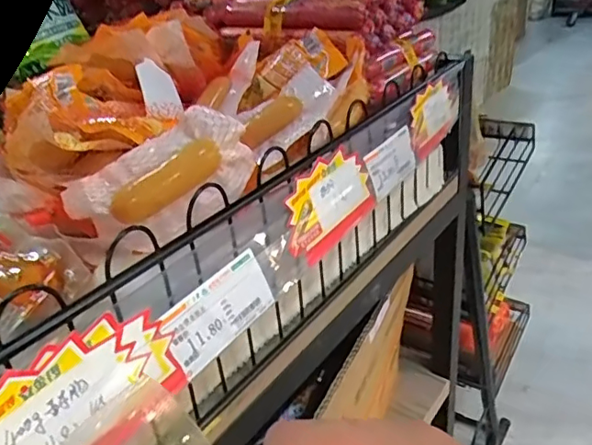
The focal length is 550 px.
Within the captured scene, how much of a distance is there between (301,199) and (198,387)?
146 mm

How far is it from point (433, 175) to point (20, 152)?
40.2cm

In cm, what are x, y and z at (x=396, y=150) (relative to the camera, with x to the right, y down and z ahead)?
(8.8, -6.3, 48.3)

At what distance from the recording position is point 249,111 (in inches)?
18.84

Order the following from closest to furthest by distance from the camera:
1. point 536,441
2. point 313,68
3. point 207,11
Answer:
1. point 313,68
2. point 207,11
3. point 536,441

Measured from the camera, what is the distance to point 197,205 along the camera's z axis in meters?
0.360

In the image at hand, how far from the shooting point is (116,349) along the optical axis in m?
0.272

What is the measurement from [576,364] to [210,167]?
1383mm

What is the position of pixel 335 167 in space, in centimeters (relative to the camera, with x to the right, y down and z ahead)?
(2.9, -4.1, 41.4)

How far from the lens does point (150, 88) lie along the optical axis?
1.557 feet

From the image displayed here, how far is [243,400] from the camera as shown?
1.302 feet

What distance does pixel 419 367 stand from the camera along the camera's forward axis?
2.757ft

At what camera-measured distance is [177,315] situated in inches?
11.90

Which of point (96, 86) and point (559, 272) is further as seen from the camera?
point (559, 272)

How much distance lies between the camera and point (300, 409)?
67.6 centimetres

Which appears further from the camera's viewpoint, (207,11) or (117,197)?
(207,11)

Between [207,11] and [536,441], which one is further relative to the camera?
[536,441]

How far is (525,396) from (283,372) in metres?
1.107

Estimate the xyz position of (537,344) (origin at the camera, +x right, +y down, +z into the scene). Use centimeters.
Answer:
(64.1, 32.3, 147.1)

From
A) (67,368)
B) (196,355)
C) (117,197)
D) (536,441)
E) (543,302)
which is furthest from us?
(543,302)

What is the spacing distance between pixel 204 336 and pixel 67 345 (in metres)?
0.079

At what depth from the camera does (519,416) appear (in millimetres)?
1297

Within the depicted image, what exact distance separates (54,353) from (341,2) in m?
0.366
